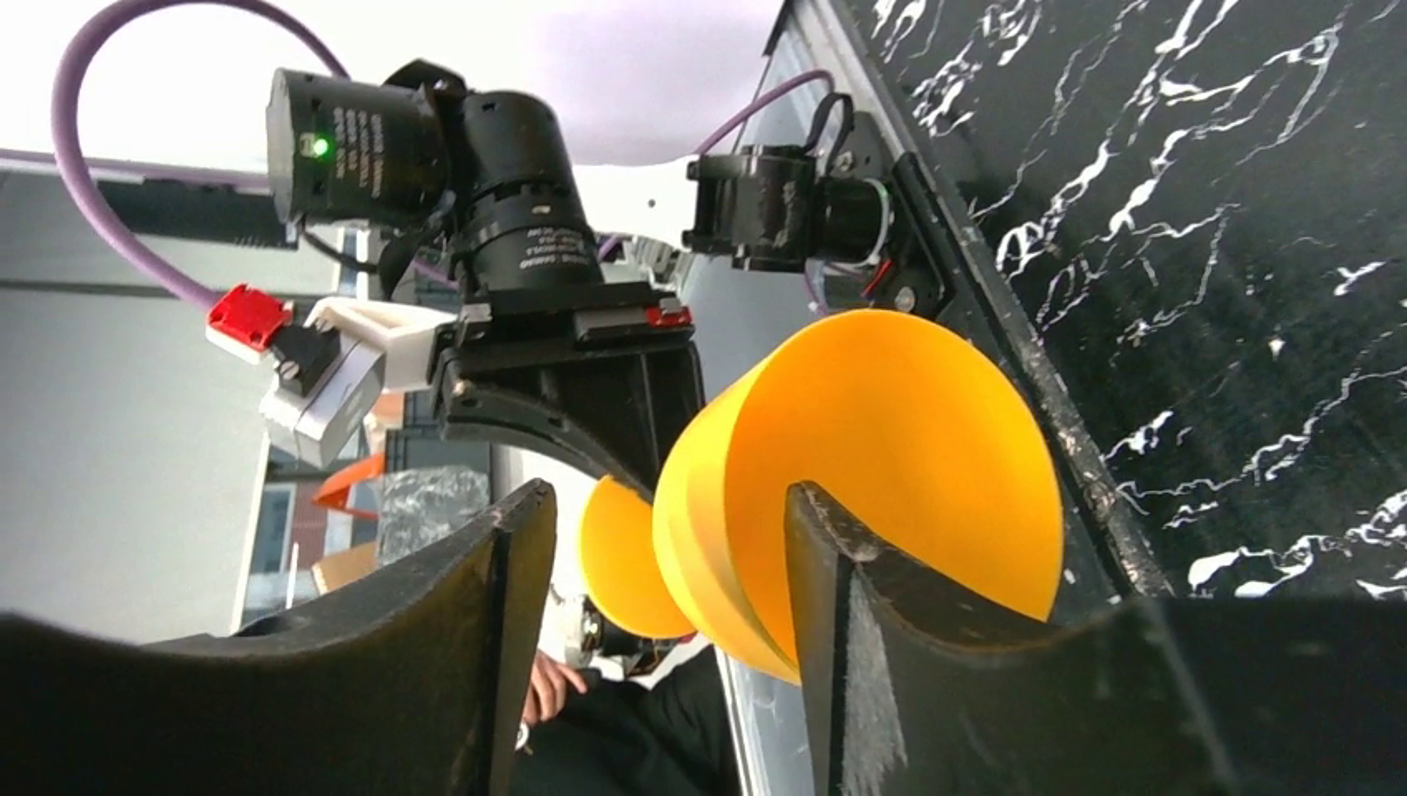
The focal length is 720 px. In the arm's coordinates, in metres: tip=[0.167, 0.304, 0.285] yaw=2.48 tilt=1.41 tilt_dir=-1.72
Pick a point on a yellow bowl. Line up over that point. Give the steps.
Yellow bowl: pixel (876, 410)
Going straight down, the gripper lands at: (925, 491)
Offset right in the image ≈ -0.002 m
Offset up in the image ≈ 0.020 m
Image right, in the arm's axes = (cos(yaw), sin(yaw)) = (cos(2.48), sin(2.48)) = (-0.789, 0.614)
Image up, in the arm's axes = (-sin(yaw), cos(yaw)) = (-0.614, -0.789)
Move = offset right × image right + offset up × image up = -0.002 × (-0.789, 0.614) + 0.020 × (-0.614, -0.789) = (-0.011, -0.017) m
Target = tip + move = (0.167, 0.304) + (-0.011, -0.017) = (0.156, 0.287) m
Distance to move = √((-0.011)² + (-0.017)²) = 0.02025 m
Already lined up (within 0.02 m)? 0.02025 ≥ 0.02, so no
